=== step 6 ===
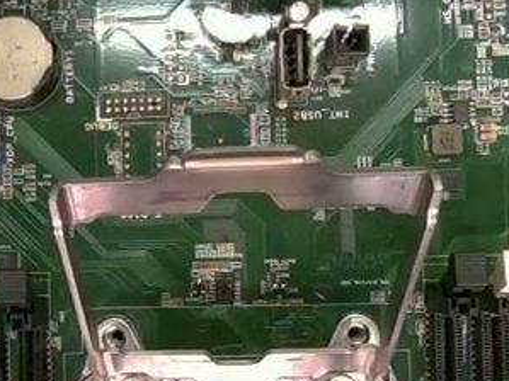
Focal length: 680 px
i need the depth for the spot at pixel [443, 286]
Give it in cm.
~15.1 cm.
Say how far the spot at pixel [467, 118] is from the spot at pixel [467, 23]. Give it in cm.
~2.2 cm.
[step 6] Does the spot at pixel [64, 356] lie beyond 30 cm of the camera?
No.
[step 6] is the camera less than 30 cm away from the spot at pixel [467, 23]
Yes.
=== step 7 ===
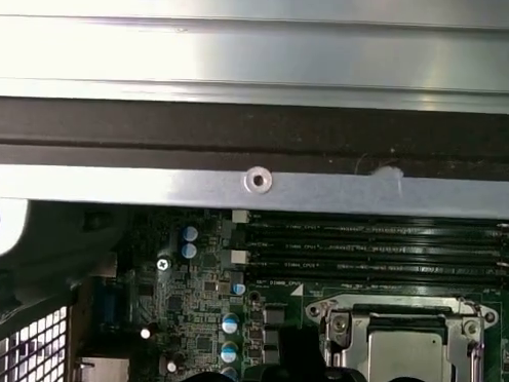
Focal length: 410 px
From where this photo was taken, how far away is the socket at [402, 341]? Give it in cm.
~20.9 cm.
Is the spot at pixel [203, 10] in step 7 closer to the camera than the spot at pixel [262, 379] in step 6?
No.
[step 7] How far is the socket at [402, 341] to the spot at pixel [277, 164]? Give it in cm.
~17.5 cm.
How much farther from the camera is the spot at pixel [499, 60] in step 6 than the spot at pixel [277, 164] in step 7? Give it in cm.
9.4 cm.
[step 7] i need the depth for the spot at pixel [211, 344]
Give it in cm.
~21.8 cm.
